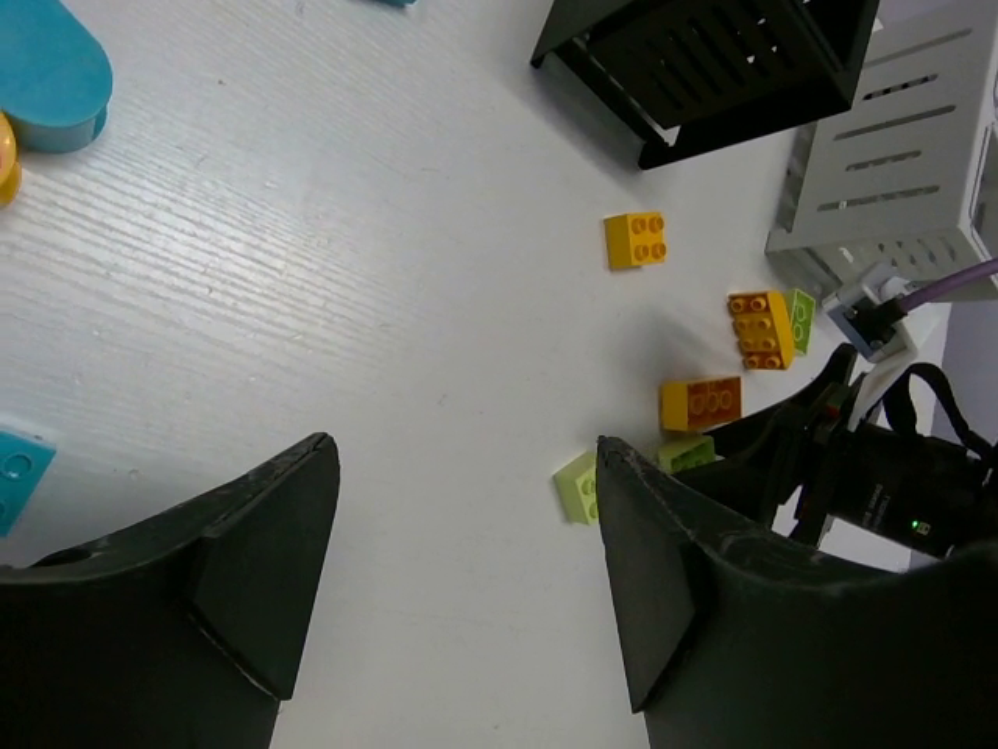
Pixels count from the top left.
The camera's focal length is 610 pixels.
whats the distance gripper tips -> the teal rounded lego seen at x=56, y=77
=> Distance is 18.1 cm.
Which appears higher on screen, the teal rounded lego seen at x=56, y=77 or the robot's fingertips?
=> In the camera image, the teal rounded lego seen at x=56, y=77 appears higher than the robot's fingertips.
